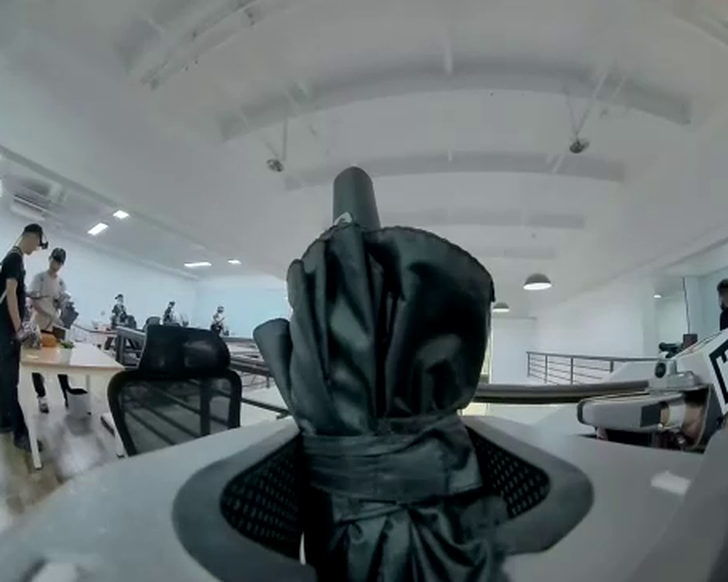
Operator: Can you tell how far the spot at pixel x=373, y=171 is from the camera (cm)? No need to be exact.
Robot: 348cm.
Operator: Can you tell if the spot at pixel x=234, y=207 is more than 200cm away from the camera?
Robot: Yes.
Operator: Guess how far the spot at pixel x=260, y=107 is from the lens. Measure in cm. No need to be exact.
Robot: 233cm.
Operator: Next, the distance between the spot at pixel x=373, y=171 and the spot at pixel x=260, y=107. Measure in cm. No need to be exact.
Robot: 180cm.
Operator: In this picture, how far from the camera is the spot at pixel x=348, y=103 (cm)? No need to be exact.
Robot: 218cm.
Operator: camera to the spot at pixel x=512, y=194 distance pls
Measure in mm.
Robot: 3370mm.
